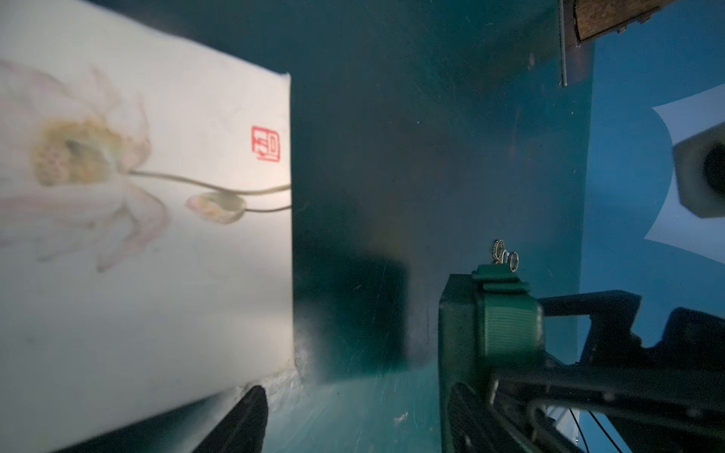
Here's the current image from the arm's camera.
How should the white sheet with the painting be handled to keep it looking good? Gently, without creasing it
Range to the spot at (457, 333)? Tell me briefly. 10.2cm or so.
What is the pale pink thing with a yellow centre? A painted flower
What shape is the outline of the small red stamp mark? The red stamp mark is roughly square.
Depth to the flower at (137, 196), please. Answer in a sentence. Its depth is about 8.1cm.
Can you tell if the surface at (408, 151) is closer to the camera than the surface at (274, 213)? Reply YES or NO. NO
